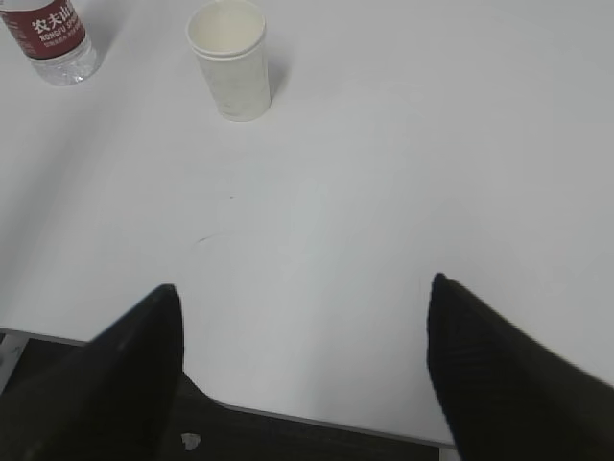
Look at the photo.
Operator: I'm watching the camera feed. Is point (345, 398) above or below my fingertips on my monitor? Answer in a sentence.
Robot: Point (345, 398) appears below the fingertips in the picture.
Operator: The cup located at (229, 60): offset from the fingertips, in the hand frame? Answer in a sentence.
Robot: It needs 56 mm to the left, 26 mm up and 309 mm forward.
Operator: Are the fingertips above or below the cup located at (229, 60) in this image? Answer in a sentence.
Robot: In the image, the fingertips are below the cup located at (229, 60).
